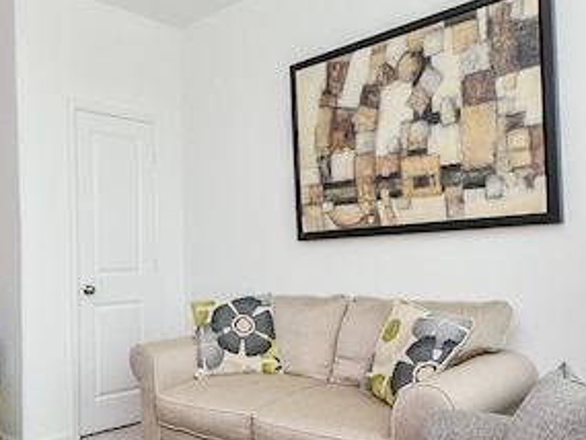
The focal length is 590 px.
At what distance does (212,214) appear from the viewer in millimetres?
3965

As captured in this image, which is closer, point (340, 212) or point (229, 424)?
point (229, 424)

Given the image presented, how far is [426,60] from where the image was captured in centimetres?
303

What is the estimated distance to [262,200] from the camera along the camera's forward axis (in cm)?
372

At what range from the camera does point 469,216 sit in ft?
9.52

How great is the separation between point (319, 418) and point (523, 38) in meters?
1.80

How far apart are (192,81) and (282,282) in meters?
1.59

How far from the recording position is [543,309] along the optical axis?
276 cm

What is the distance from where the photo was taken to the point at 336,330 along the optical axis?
119 inches

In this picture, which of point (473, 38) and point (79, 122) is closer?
point (473, 38)

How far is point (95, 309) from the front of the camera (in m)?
3.52

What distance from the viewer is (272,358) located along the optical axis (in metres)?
3.06

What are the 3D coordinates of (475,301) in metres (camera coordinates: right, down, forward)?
(0.81, 0.38, 2.92)

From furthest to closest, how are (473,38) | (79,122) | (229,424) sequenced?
(79,122) → (473,38) → (229,424)

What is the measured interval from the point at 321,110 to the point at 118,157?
134 cm

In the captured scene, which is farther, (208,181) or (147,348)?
(208,181)

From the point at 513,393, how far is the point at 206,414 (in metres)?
1.18

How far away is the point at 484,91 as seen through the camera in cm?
287

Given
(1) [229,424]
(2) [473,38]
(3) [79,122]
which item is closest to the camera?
(1) [229,424]

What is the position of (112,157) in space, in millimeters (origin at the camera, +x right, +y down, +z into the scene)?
(-1183, -408, 3716)

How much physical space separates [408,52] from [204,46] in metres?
1.55

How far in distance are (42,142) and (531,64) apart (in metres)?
2.49

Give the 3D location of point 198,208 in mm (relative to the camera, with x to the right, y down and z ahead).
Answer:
(-670, -76, 4045)
